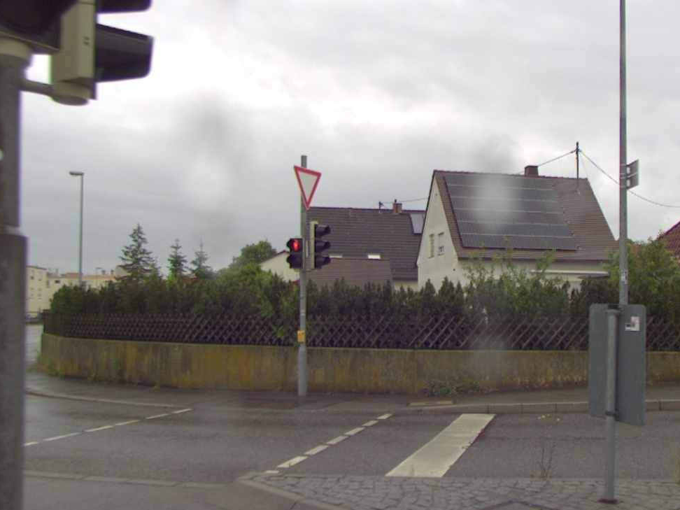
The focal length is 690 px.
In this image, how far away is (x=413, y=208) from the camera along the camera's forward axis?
59647mm

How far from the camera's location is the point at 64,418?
34.6 feet

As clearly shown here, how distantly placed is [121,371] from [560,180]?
29.9 meters

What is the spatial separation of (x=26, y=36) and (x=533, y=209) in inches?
1443

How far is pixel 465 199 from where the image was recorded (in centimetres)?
3688

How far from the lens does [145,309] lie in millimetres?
15885

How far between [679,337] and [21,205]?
39.3ft

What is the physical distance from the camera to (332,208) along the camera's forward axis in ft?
193

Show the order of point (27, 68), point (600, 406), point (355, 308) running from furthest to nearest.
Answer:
1. point (355, 308)
2. point (600, 406)
3. point (27, 68)

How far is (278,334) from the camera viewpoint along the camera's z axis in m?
13.5

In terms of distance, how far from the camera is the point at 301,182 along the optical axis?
485 inches

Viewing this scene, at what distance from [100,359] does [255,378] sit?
4.88m

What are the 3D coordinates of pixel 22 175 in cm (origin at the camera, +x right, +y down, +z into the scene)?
(-111, -27, 252)

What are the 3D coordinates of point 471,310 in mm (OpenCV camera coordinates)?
(2402, 972, 12523)

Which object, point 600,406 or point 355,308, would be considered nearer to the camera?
point 600,406

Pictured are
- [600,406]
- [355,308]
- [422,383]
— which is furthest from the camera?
[355,308]

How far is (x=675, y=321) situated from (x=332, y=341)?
6.28 m

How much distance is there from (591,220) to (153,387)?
2915 cm

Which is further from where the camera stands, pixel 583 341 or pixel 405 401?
pixel 583 341

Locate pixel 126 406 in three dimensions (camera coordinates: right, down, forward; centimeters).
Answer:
(-361, 250, 1190)

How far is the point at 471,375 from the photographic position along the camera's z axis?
12.1 metres

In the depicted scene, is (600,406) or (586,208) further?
(586,208)

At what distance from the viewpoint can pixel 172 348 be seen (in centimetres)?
1457
